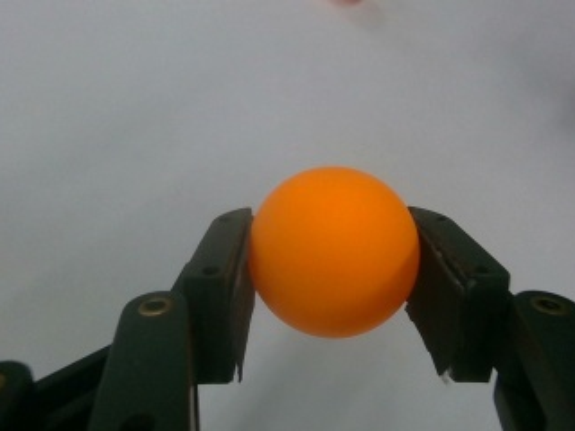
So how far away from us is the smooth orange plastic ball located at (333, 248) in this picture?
6.7cm
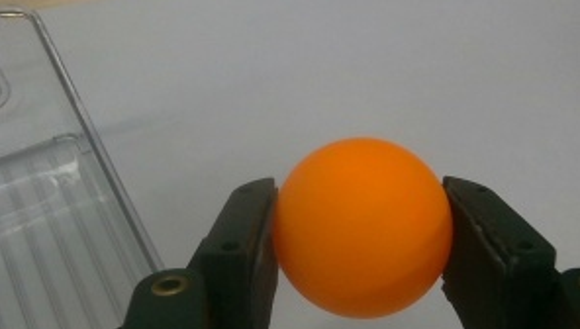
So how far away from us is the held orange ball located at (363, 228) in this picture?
6.9cm
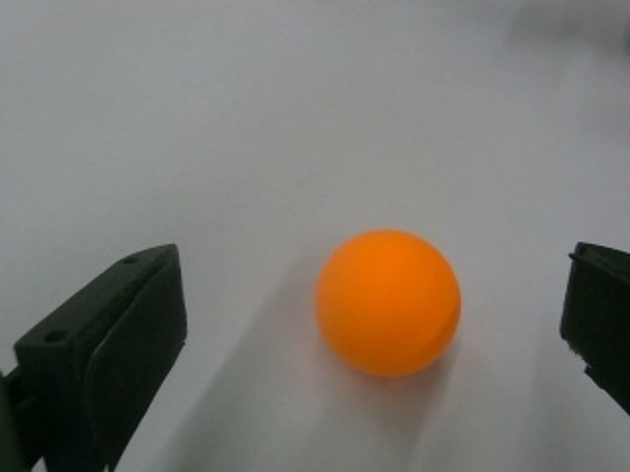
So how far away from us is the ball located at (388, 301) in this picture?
10.5cm
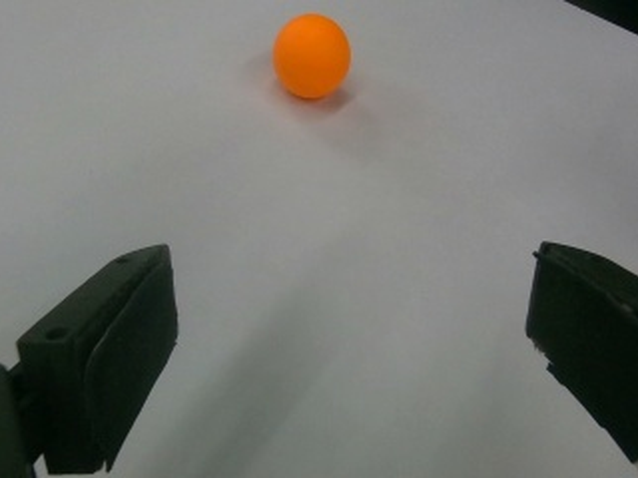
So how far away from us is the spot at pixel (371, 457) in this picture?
13.9cm
